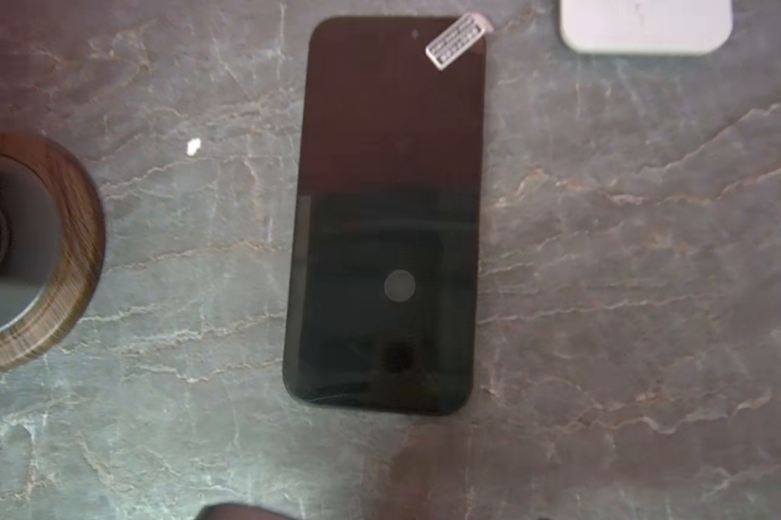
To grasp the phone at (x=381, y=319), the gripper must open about 7.1 cm.
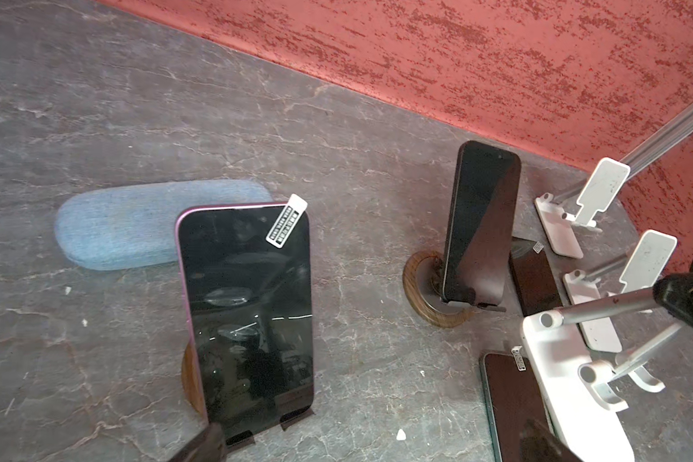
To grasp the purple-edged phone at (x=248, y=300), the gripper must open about 7.1 cm.
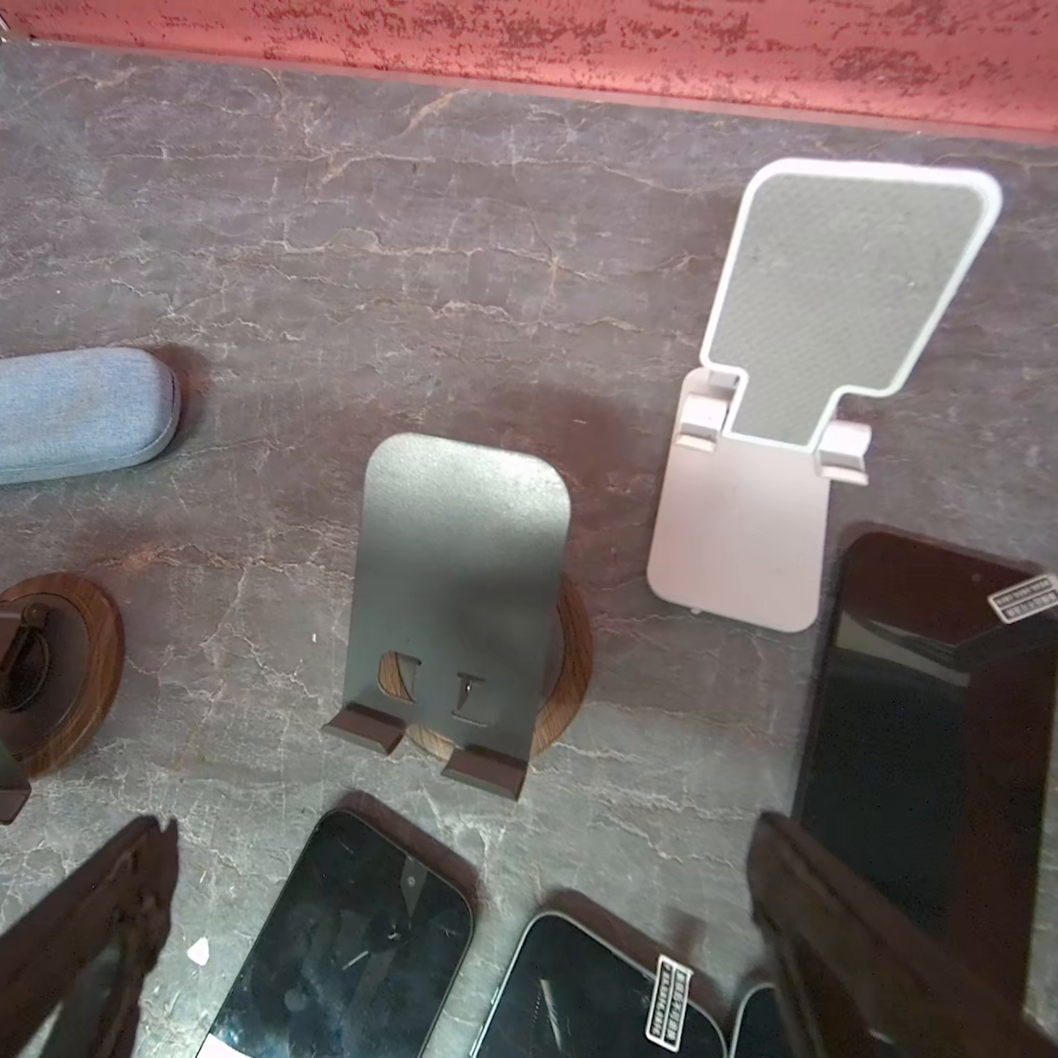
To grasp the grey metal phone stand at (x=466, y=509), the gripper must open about 6.8 cm.
